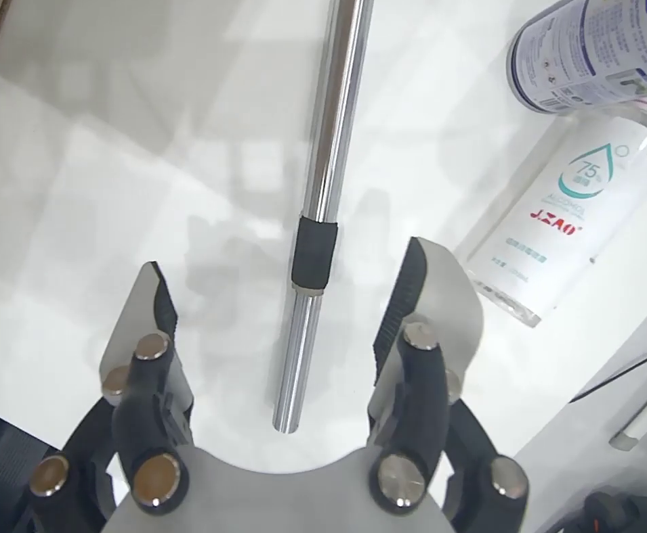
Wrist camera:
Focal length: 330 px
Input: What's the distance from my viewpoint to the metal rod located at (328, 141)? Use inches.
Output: about 5.7 in
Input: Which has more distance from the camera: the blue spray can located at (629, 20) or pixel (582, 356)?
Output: pixel (582, 356)
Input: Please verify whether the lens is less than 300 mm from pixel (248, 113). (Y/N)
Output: Y
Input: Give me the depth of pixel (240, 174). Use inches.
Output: about 6.3 in
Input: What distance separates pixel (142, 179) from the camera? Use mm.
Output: about 157 mm
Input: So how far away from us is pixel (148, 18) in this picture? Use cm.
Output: about 13.4 cm
